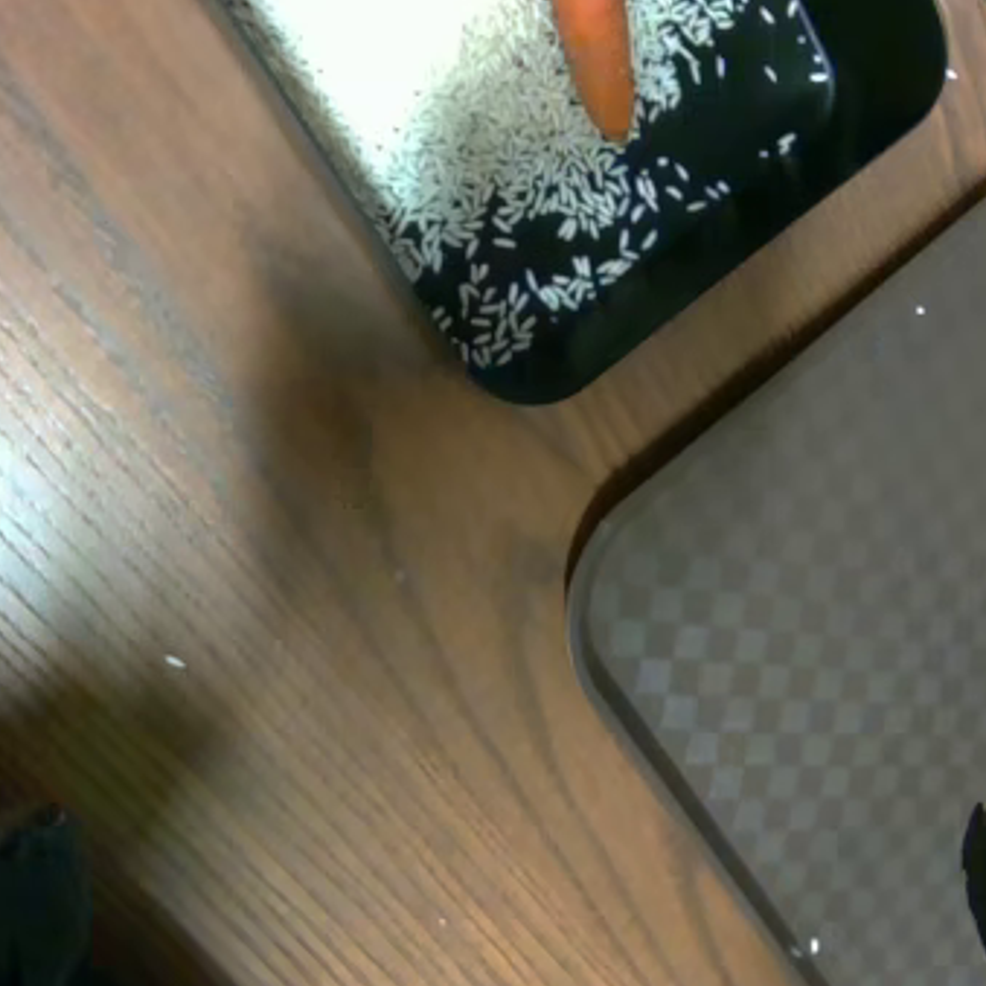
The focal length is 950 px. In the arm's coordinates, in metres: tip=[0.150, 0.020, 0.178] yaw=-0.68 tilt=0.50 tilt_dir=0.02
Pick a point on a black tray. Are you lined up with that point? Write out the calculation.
Black tray: pixel (876, 33)
Where the gripper would land: (258, 542)
Gap right in the image ≈ 0.192 m
Gap up in the image ≈ 0.157 m
Image right, in the arm's axes = (cos(yaw), sin(yaw)) = (cos(-0.68), sin(-0.68)) = (0.778, -0.629)
Image up, in the arm's axes = (-sin(yaw), cos(yaw)) = (0.629, 0.778)
Move = gap right × image right + gap up × image up = 0.192 × (0.778, -0.629) + 0.157 × (0.629, 0.778) = (0.248, 0.001) m
Target = tip + move = (0.150, 0.020) + (0.248, 0.001) = (0.398, 0.021) m
Length of the move = √(0.248² + 0.001²) = 0.248 m
Lined up (within 0.02 m)? 0.248 ≥ 0.02, so no
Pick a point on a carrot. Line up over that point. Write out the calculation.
Carrot: pixel (591, 59)
Where the gripper would land: (258, 542)
Gap right in the image ≈ 0.097 m
Gap up in the image ≈ 0.140 m
Image right, in the arm's axes = (cos(yaw), sin(yaw)) = (cos(-0.68), sin(-0.68)) = (0.778, -0.629)
Image up, in the arm's axes = (-sin(yaw), cos(yaw)) = (0.629, 0.778)
Move = gap right × image right + gap up × image up = 0.097 × (0.778, -0.629) + 0.140 × (0.629, 0.778) = (0.164, 0.048) m
Target = tip + move = (0.150, 0.020) + (0.164, 0.048) = (0.314, 0.068) m
Length of the move = √(0.164² + 0.048²) = 0.171 m
Lined up before the move (within 0.02 m)? 0.171 ≥ 0.02, so no
